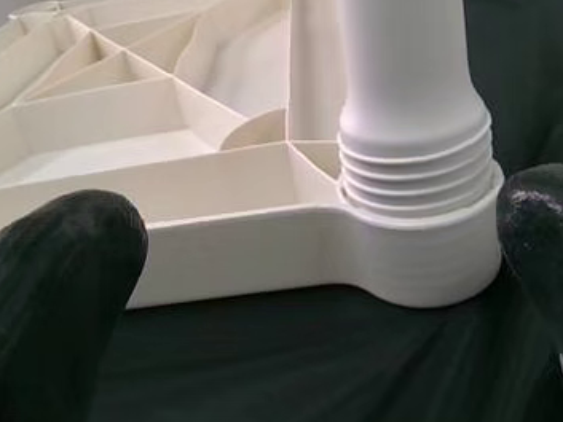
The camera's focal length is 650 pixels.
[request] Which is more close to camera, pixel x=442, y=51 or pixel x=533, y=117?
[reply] pixel x=442, y=51
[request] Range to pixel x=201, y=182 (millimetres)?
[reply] 233 millimeters
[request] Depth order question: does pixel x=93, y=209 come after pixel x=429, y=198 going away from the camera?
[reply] no
